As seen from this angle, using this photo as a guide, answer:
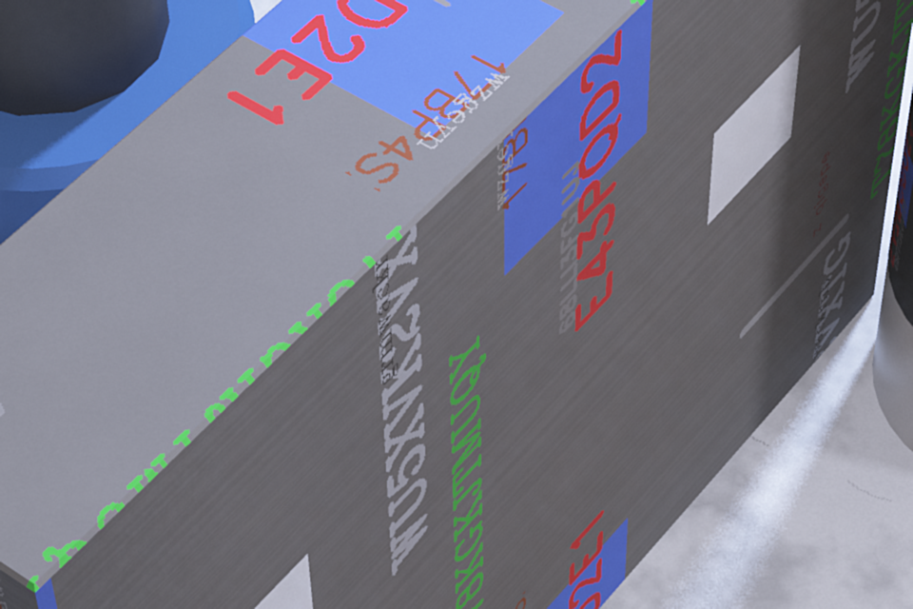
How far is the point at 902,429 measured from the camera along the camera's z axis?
2.268ft

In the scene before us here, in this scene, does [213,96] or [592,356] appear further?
[592,356]

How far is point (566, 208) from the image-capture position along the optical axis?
0.540 m

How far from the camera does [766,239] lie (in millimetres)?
639

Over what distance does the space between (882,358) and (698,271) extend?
0.096 m

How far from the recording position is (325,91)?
0.511m

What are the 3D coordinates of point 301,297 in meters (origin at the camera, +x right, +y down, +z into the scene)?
(-0.026, -0.001, 0.479)

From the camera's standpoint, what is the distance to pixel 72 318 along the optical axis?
47.7 cm

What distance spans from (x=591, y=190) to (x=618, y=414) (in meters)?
0.082

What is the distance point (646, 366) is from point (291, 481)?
137mm

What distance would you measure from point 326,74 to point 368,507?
8.1 cm

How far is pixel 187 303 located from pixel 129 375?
0.058ft

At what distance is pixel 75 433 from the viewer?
0.461 metres

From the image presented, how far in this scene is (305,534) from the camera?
1.680 feet

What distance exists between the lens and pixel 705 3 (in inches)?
21.63

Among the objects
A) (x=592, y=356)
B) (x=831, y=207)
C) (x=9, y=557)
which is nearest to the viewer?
(x=9, y=557)

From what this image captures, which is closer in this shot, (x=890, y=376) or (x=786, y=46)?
(x=786, y=46)

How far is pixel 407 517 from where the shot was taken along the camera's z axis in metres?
0.546

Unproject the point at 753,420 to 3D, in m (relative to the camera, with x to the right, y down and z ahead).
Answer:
(0.072, 0.028, 0.691)

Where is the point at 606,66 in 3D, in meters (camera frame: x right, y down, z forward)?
(0.028, -0.044, 0.525)

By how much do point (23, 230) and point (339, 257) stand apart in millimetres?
55

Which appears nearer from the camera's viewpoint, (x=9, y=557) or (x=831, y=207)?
(x=9, y=557)

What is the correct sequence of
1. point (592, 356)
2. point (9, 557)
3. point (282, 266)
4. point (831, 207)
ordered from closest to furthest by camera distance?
point (9, 557)
point (282, 266)
point (592, 356)
point (831, 207)
